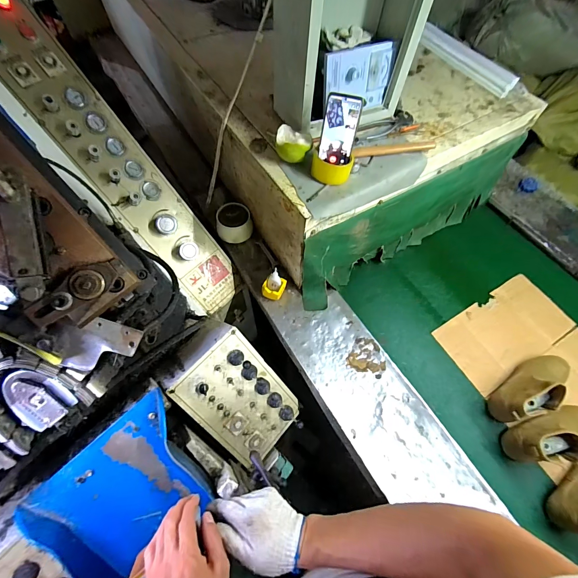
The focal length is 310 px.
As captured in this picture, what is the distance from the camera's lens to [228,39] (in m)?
1.048

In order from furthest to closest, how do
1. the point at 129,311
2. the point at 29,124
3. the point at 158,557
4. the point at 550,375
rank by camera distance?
the point at 550,375
the point at 29,124
the point at 129,311
the point at 158,557

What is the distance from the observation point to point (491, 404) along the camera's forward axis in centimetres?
84.4

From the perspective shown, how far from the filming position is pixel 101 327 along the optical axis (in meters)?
0.500

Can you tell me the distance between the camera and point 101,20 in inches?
64.58

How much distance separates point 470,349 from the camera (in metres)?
0.969

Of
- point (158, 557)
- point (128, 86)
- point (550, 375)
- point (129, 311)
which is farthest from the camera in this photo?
point (128, 86)

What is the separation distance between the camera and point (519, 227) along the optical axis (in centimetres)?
114.3

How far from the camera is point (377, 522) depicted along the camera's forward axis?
418 millimetres

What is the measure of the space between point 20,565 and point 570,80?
2.934 meters

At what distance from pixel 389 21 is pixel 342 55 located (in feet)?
0.643

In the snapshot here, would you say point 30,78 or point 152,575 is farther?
point 30,78

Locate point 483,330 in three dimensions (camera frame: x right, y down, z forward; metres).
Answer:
(0.631, 0.130, 0.983)

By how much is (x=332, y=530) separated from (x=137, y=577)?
0.268 meters

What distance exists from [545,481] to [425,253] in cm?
72.9

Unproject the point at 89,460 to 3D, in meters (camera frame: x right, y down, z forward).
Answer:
(-0.384, 0.330, 0.611)

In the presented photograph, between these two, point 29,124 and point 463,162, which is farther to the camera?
point 463,162

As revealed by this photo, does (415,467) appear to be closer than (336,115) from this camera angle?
No

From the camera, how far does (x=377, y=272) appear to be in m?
1.048

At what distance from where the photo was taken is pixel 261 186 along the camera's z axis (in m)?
0.809

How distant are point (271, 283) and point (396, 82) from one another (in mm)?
632

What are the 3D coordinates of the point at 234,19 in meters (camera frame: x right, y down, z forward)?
(-0.211, -1.042, 1.149)

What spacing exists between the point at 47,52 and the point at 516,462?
1610 mm
